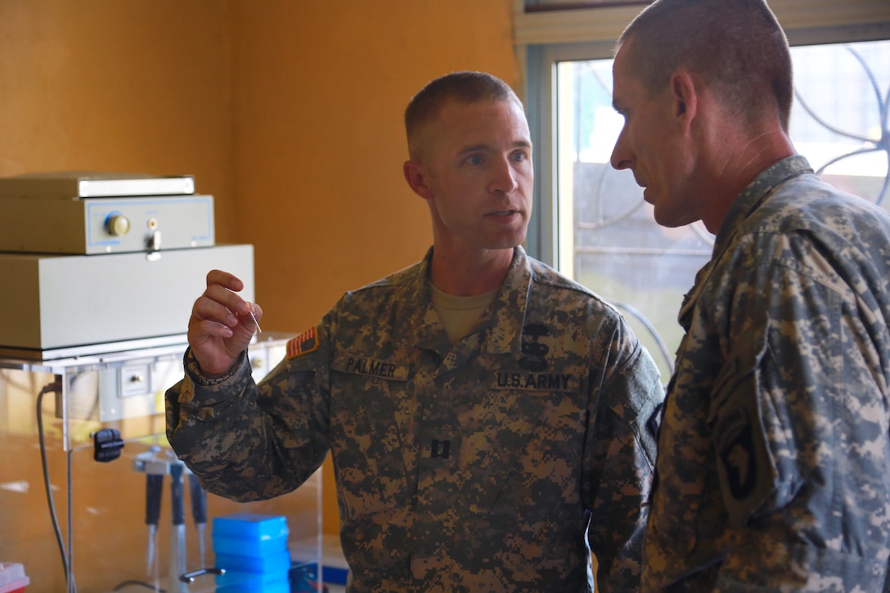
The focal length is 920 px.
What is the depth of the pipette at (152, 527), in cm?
216.2
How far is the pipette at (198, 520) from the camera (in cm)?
222.3
